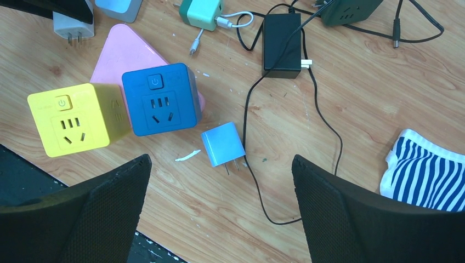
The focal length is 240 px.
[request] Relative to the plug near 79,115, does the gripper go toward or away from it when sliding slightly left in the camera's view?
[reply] toward
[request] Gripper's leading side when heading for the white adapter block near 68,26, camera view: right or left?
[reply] left
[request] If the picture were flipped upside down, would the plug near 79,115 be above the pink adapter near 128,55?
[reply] yes
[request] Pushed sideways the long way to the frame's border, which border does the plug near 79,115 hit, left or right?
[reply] right
